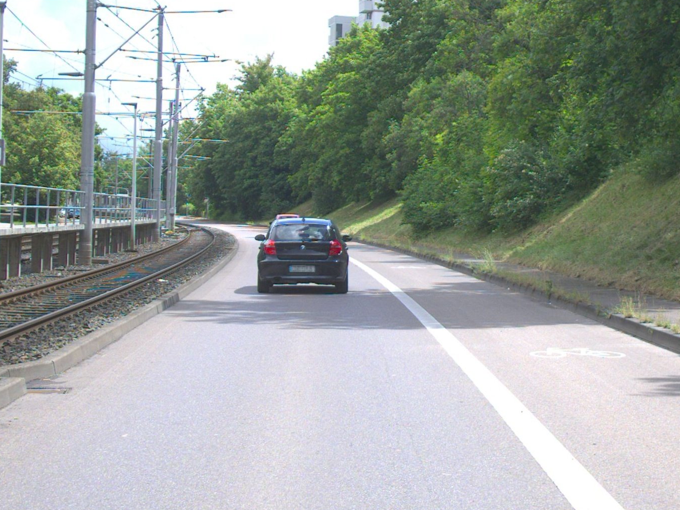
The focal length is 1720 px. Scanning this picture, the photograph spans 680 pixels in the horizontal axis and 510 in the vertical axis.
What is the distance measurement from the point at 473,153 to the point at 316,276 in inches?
1467

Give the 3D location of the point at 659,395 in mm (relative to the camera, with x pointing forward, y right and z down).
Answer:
(14575, 2718, 1185)

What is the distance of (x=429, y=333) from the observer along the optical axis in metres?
22.0

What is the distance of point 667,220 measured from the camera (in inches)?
1461

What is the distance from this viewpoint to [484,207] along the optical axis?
6083 cm

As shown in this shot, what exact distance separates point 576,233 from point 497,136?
62.4 ft

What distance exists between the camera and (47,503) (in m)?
9.08

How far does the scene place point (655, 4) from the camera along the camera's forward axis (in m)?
29.2

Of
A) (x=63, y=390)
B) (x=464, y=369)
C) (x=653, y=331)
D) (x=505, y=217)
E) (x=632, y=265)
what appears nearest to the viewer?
(x=63, y=390)

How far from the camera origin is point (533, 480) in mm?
9874

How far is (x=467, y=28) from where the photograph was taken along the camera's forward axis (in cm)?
7920

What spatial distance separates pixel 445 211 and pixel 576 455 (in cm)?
6145

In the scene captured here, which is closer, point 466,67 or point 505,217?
point 505,217

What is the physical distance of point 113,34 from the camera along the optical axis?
47754 mm

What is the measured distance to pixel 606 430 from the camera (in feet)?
40.0

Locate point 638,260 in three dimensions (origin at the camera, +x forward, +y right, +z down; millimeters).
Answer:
(34208, 5952, 103)

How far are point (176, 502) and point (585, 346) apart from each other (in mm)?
11351

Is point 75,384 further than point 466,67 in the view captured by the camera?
No

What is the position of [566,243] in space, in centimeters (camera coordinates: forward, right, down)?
(4397, 581, -27)

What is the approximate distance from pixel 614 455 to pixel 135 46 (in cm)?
3814

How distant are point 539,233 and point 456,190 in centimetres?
1904

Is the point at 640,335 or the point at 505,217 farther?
the point at 505,217

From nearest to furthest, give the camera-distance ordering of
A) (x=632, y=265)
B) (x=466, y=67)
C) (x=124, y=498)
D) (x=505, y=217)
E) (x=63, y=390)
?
(x=124, y=498)
(x=63, y=390)
(x=632, y=265)
(x=505, y=217)
(x=466, y=67)
